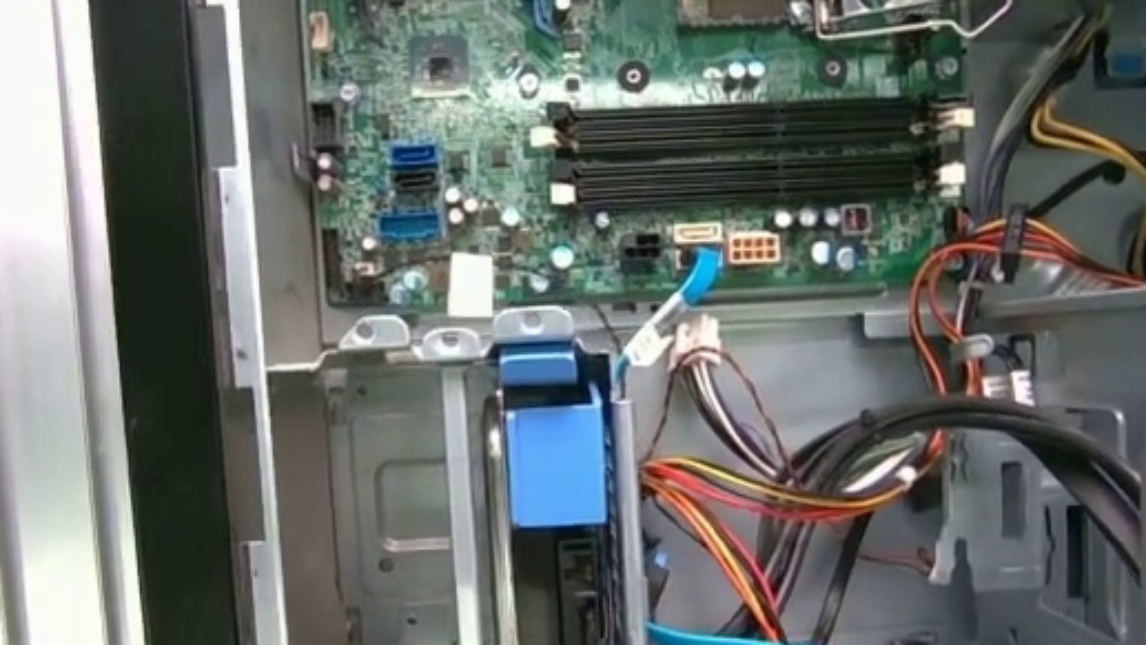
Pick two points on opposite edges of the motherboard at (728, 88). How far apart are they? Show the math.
Real size ≈ 24.5 cm
Endpoints: (309, 88), (960, 88)
Size in pixels = 960 - 309 = 651 px
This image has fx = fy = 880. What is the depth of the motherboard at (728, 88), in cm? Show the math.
Depth = focal length × real size / size in pixels = 880 × 24.5 / 651 = 33.1 cm
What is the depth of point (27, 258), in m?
0.34
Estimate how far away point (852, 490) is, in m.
0.30
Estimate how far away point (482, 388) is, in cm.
20.1
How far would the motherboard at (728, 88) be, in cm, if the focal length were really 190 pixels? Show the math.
Depth = focal length × real size / size in pixels = 190 × 24.5 / 651 = 7.2 cm
